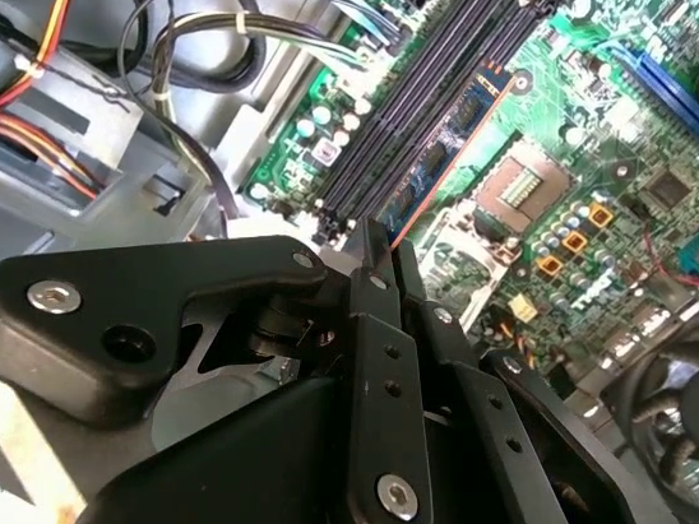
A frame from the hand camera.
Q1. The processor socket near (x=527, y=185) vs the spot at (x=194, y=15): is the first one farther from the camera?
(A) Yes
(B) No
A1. A

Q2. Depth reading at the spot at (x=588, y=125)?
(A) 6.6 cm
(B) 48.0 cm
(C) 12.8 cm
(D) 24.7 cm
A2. D

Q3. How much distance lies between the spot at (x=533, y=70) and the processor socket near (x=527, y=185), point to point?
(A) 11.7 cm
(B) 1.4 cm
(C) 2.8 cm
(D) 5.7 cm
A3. D

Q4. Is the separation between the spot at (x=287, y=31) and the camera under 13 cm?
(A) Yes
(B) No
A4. B

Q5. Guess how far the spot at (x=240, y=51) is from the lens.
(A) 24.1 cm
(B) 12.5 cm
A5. A

